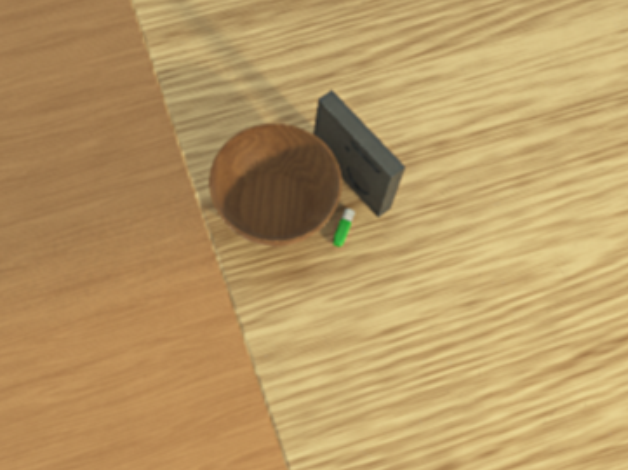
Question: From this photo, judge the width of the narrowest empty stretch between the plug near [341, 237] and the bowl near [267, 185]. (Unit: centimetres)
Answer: 2.6

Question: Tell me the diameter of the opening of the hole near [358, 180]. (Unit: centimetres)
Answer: 4.2

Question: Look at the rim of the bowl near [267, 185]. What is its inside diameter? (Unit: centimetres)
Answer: 14.7

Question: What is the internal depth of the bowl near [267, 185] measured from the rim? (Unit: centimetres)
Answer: 6.5

